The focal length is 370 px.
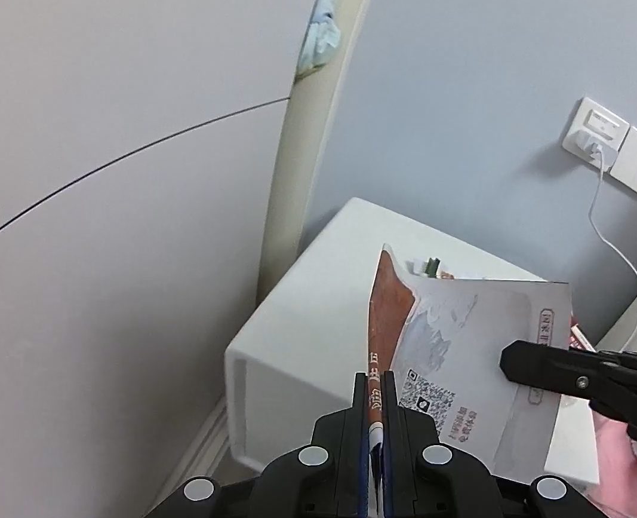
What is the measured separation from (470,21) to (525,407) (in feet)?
1.61

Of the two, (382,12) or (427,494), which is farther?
(382,12)

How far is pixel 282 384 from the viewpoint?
1.013 ft

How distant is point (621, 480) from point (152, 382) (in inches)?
23.87

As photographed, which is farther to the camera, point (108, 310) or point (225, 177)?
point (225, 177)

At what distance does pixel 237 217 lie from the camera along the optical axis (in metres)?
0.50

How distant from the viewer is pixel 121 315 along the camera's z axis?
319 millimetres

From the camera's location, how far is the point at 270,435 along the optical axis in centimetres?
38.9

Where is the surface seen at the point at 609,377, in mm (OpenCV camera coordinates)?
(108, 43, 102)

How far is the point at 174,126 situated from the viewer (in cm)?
29.6

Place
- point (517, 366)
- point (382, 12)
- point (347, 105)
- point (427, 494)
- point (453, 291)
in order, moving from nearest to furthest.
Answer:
point (427, 494) → point (517, 366) → point (453, 291) → point (382, 12) → point (347, 105)

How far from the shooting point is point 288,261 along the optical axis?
68.6cm

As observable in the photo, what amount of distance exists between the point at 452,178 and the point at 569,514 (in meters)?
0.54

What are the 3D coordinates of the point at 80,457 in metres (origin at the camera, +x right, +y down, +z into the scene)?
(-0.259, 0.192, 0.284)

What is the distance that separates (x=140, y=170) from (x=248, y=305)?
0.44 metres

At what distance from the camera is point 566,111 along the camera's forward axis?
40.7 centimetres

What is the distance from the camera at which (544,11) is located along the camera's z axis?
0.35 meters

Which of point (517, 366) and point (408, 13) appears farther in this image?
point (408, 13)

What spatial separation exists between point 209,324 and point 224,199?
0.651 feet

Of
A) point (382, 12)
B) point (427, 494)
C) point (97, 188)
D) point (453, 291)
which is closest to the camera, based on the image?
point (427, 494)

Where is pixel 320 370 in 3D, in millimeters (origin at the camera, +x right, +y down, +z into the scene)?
(0, 94, 306)

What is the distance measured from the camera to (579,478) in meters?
0.24

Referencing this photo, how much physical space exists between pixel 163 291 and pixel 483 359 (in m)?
0.34
